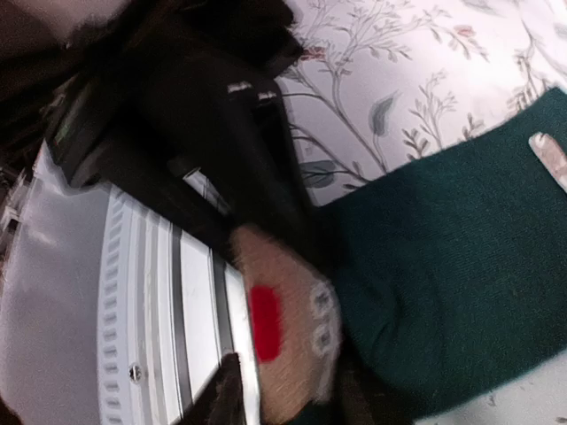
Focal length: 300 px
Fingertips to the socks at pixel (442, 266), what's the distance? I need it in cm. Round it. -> Measured from the fingertips, the socks at pixel (442, 266) is 6 cm away.
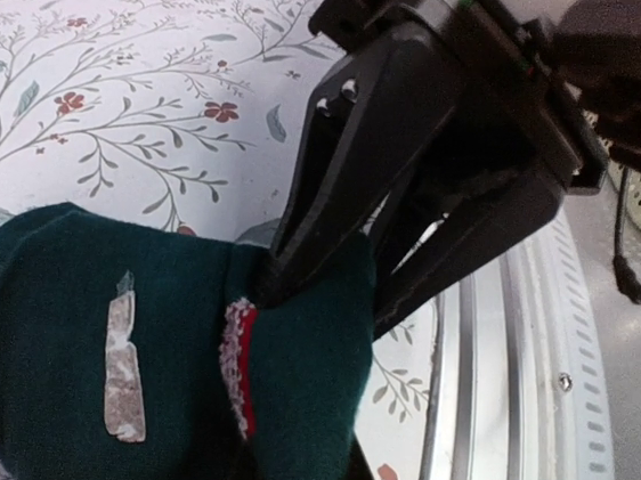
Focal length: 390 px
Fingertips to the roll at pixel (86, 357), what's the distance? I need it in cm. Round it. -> Measured from the fingertips, the roll at pixel (86, 357) is 6 cm away.
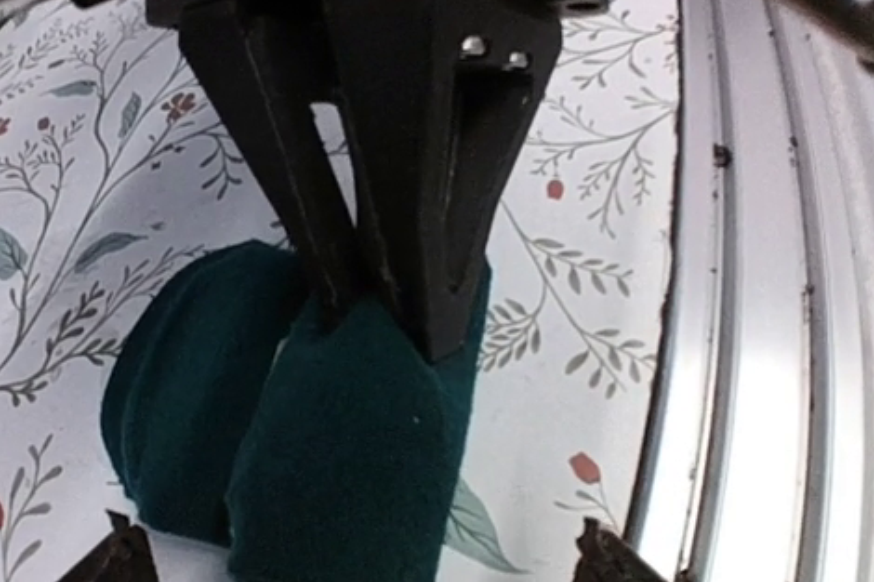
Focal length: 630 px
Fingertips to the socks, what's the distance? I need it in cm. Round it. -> Measured from the fingertips, the socks is 2 cm away.
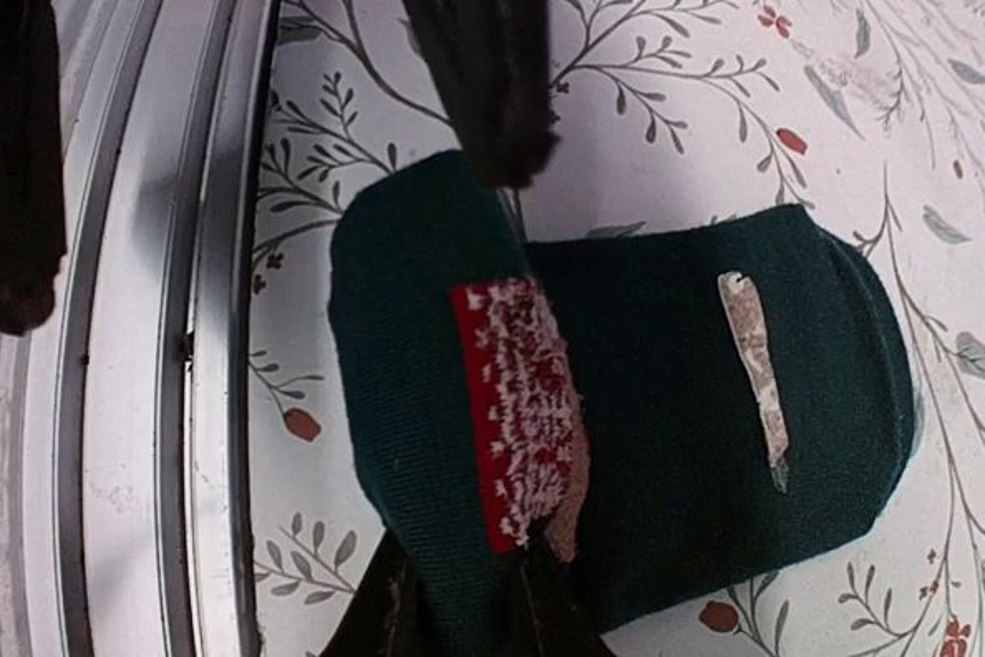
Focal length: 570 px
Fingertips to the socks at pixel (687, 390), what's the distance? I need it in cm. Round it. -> Measured from the fingertips, the socks at pixel (687, 390) is 6 cm away.
